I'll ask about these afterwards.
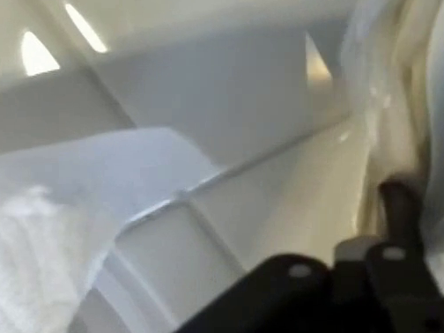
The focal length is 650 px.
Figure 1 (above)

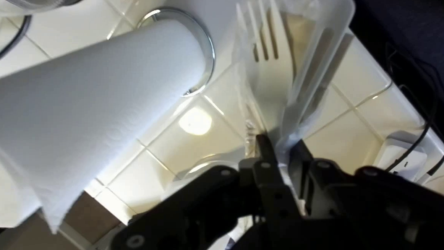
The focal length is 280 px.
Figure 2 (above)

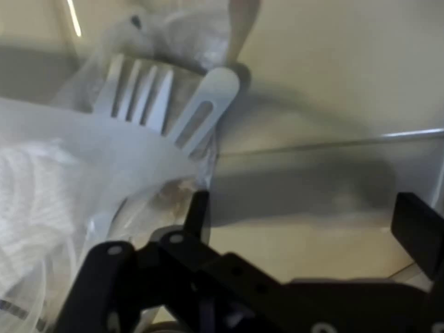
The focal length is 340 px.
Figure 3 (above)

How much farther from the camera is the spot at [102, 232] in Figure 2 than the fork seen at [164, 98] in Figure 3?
170.3 cm
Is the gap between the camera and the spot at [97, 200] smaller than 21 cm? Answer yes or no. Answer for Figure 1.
yes
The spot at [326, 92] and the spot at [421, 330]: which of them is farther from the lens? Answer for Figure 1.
the spot at [326, 92]
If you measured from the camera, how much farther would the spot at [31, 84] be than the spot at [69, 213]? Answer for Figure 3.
approximately 5.0 cm
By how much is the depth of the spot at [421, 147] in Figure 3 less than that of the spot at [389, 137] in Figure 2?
22.6 cm
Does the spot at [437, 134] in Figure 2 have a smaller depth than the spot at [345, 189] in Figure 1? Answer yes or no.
no
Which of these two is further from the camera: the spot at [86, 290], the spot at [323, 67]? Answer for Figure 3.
the spot at [323, 67]
